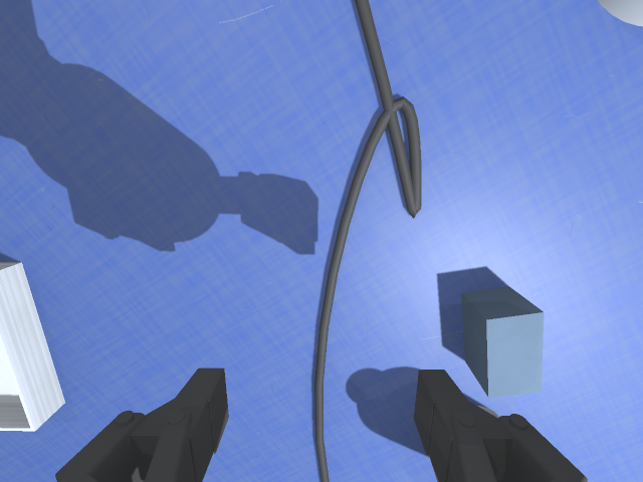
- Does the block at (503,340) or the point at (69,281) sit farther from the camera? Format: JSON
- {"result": "point at (69,281)"}
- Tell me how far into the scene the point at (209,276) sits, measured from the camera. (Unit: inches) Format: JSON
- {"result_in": 7.9}
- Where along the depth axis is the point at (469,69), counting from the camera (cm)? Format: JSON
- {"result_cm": 16.2}
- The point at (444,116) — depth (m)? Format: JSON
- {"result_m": 0.169}
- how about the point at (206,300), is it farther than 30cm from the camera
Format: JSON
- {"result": false}
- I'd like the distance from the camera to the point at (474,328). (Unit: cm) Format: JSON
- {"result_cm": 18.5}
